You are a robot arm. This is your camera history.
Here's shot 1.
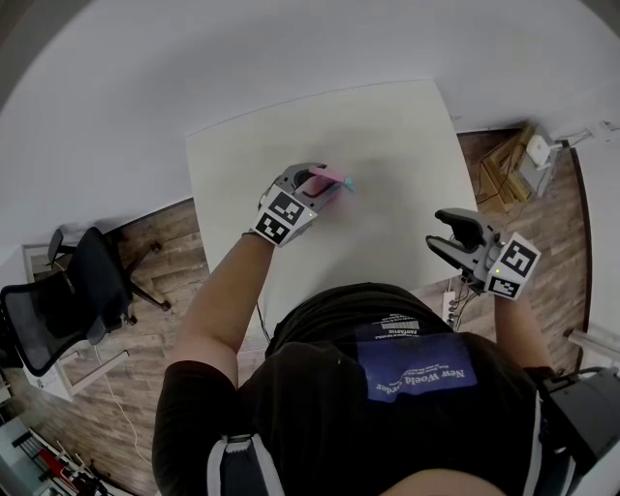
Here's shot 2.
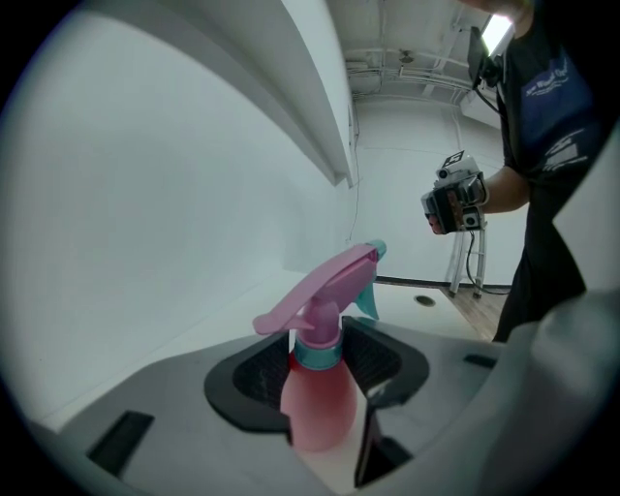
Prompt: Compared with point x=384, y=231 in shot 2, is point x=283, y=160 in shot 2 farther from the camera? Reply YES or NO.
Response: NO

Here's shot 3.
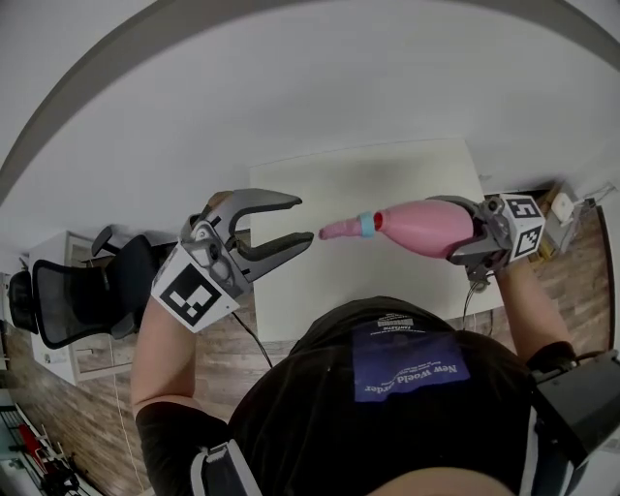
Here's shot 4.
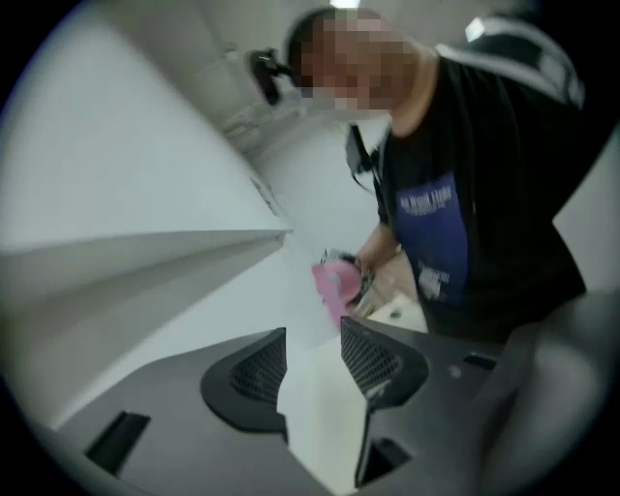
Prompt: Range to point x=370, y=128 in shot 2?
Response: around 184.9cm

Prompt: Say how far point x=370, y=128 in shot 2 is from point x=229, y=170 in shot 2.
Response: around 255.2cm

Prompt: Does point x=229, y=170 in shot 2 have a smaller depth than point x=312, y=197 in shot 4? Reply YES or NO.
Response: YES

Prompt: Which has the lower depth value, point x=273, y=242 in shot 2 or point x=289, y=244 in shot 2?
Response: point x=273, y=242 in shot 2

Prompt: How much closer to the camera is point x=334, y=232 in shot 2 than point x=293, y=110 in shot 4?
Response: 40.7cm

